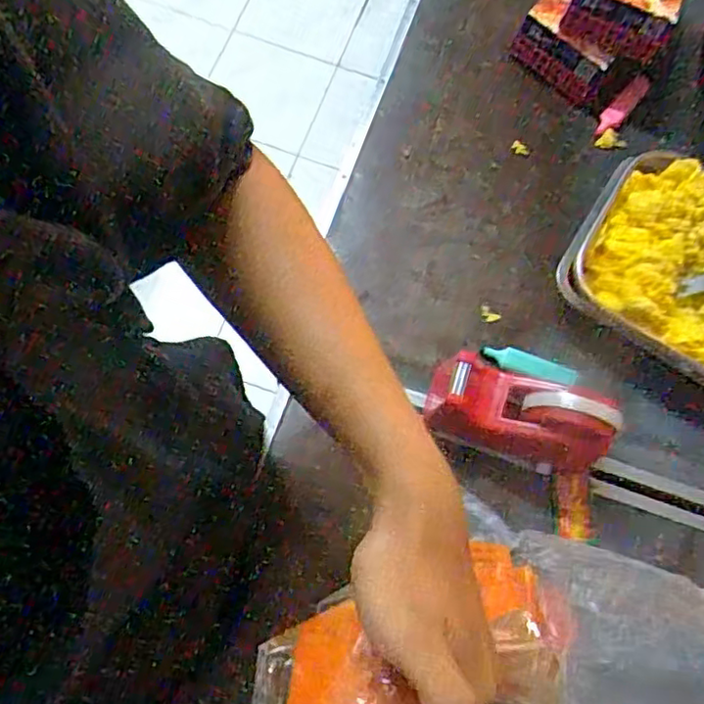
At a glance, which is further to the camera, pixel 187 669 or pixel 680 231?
pixel 680 231

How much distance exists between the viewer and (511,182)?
736mm

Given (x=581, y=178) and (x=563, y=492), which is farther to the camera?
(x=581, y=178)

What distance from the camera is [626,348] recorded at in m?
0.63

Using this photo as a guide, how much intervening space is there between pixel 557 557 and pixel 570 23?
1.930ft

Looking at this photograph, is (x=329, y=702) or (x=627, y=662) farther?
(x=627, y=662)

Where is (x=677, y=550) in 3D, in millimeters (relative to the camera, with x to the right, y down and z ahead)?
(315, 193, 616)

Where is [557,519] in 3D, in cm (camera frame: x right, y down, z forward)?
(19.6, 15.9, 60.6)

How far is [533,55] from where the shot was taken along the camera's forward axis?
2.454ft

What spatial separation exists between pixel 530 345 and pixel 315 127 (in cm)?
139.3

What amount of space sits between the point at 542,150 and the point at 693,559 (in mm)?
472

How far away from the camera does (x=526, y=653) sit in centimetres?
48.5

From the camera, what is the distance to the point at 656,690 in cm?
51.1

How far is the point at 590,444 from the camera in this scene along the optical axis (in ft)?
1.82

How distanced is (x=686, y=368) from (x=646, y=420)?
0.06 m

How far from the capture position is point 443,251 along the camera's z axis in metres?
0.70

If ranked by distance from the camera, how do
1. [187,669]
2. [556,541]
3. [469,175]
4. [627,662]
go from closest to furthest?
[187,669] → [627,662] → [556,541] → [469,175]

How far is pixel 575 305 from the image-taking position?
25.79 inches

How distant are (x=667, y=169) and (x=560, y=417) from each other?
1.053ft

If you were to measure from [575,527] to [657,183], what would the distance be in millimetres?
368

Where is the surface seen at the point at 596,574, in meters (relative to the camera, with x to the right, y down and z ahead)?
(0.214, 0.194, 0.556)

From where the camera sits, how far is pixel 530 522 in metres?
0.61

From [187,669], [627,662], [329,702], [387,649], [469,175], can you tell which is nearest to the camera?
[387,649]
